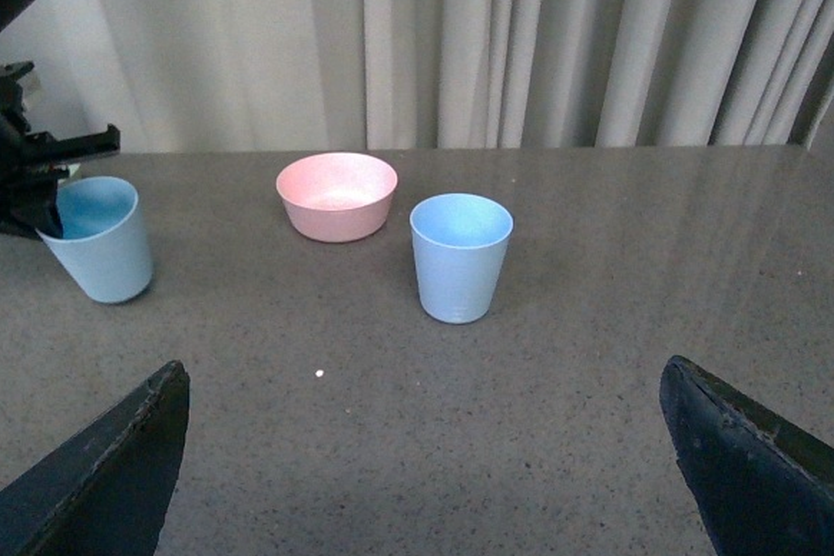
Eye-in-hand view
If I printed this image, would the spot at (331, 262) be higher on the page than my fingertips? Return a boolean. True
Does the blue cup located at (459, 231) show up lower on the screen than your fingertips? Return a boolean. False
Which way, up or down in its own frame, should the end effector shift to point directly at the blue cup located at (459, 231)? down
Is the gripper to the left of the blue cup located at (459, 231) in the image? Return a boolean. True
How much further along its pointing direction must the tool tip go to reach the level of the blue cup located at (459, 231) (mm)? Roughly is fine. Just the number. 340
